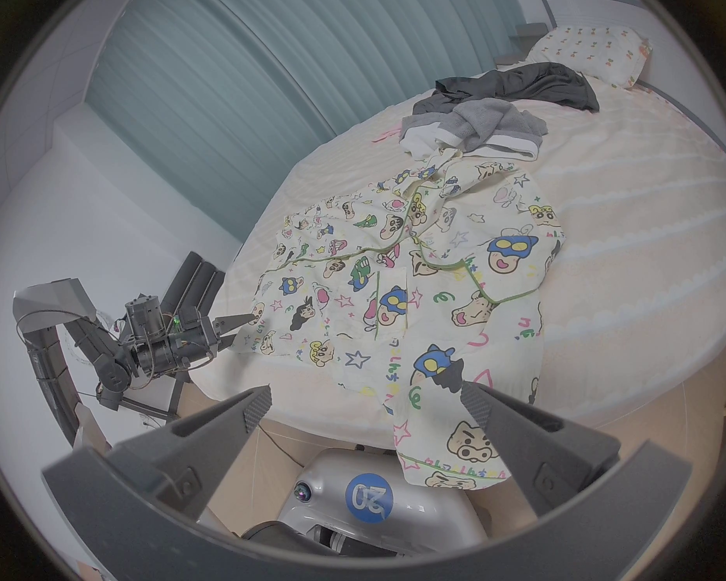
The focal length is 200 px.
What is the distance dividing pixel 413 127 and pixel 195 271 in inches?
88.93

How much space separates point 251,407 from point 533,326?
0.206 metres

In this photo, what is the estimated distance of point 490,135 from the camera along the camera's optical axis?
271mm

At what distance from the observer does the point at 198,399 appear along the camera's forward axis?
129.1 centimetres

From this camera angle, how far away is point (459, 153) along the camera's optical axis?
293 mm

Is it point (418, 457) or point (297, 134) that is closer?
point (418, 457)

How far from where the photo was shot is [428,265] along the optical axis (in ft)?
0.746

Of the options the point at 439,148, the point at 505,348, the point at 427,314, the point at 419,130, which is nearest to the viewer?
the point at 505,348

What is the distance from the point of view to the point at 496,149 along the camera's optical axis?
0.275m

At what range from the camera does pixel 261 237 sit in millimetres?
725

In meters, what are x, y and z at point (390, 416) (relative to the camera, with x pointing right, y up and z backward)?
(0.028, -0.131, -0.188)

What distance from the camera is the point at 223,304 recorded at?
0.592 meters

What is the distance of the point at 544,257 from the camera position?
153 mm

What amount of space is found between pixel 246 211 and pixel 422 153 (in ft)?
7.181

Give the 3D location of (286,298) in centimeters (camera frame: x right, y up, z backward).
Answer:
(-14.9, -1.6, -37.6)

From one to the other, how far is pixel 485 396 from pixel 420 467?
14.3 centimetres

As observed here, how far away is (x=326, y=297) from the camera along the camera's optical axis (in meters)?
0.287

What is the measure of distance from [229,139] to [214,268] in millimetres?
1286

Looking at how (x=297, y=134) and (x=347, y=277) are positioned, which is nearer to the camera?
(x=347, y=277)

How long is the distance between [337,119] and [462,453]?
5.751ft

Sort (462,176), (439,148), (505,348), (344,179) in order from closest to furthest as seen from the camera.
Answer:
(505,348)
(462,176)
(439,148)
(344,179)

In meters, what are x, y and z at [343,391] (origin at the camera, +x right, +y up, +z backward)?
(-0.022, -0.120, -0.223)

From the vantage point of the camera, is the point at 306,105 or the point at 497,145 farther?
the point at 306,105
